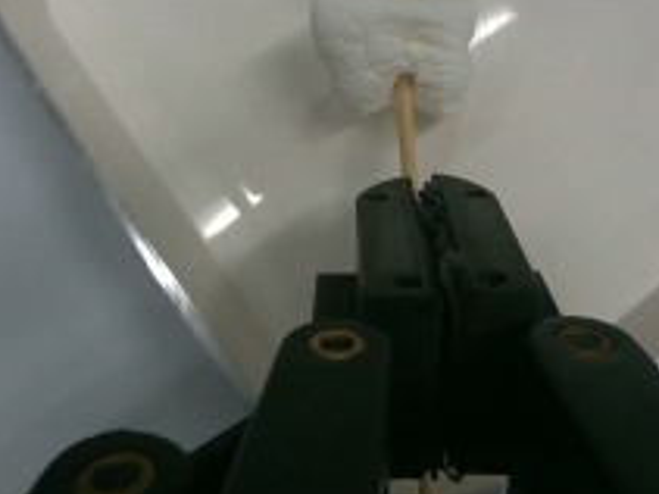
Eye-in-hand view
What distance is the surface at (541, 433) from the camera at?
Around 6.9 centimetres.

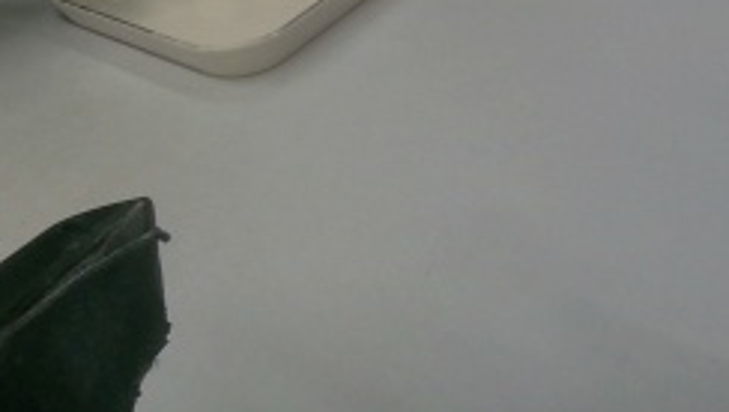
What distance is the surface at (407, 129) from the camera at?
Around 24.2 centimetres.

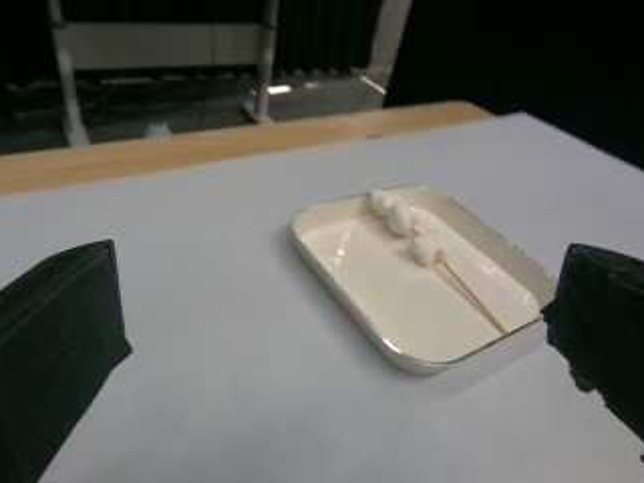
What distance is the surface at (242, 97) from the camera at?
Around 217.3 centimetres.

